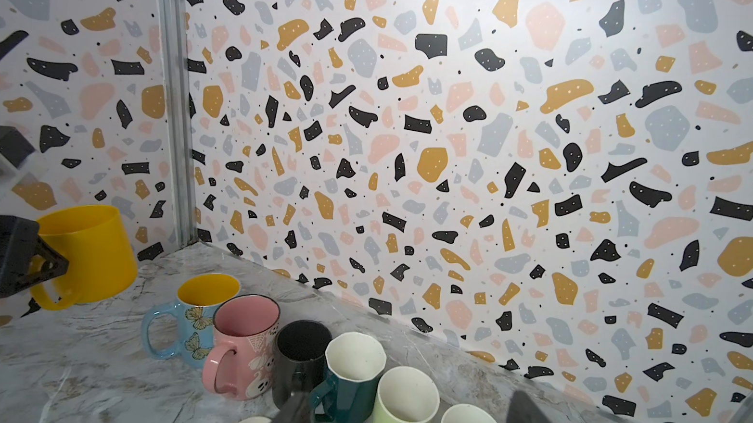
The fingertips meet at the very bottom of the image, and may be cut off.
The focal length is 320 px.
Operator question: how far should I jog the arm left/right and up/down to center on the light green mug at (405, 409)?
0.2 centimetres left, 34.2 centimetres down

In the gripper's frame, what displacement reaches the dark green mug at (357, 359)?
7.3 centimetres left, 29.7 centimetres down, 28.2 centimetres forward

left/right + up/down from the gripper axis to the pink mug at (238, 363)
22.8 centimetres left, 27.0 centimetres down

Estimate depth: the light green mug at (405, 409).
46.1 centimetres

